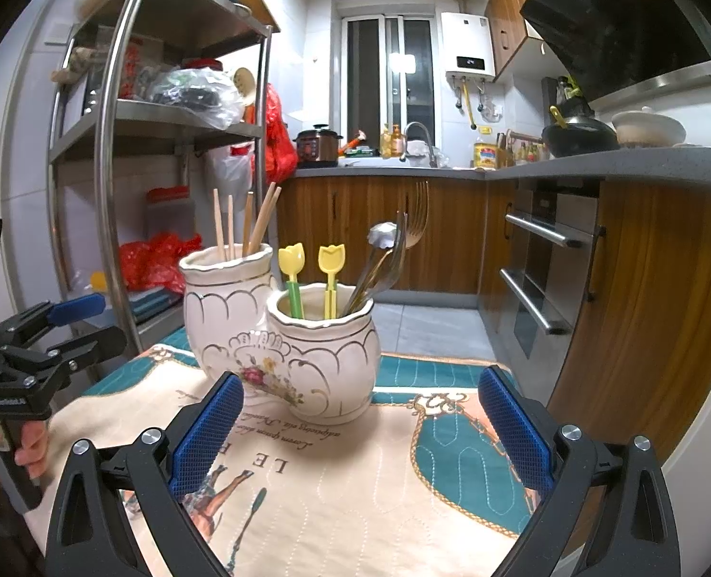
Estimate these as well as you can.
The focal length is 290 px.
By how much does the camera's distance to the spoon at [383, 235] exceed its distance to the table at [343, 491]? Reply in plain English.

2.6 inches.

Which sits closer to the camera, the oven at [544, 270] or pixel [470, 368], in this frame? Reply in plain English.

That's pixel [470, 368].

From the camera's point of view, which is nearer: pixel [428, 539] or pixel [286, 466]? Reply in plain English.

Going with pixel [428, 539].

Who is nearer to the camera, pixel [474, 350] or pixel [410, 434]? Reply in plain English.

Pixel [410, 434], it seems.

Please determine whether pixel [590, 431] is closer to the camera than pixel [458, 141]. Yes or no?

Yes

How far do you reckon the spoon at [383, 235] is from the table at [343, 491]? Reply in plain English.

Approximately 7.5 inches.

